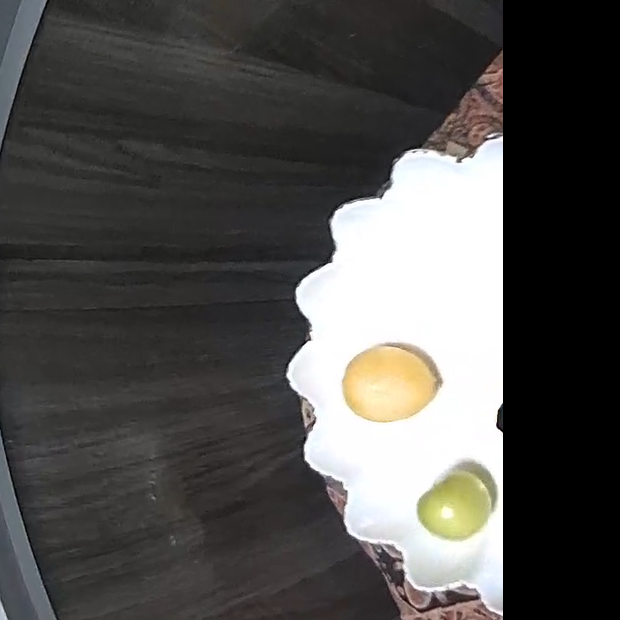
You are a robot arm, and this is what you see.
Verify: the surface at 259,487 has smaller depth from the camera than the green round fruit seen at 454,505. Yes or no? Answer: no
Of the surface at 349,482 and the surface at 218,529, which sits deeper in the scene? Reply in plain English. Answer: The surface at 218,529 sits farther back.
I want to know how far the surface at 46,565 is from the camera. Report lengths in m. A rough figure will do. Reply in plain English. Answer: Estimated at 0.36 metres.
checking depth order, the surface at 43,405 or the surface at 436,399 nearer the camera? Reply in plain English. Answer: The surface at 436,399.
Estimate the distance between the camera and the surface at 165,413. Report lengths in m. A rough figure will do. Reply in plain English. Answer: It's 0.48 metres away.
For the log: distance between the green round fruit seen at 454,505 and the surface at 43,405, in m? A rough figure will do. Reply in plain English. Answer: Looks like 0.32 metres.
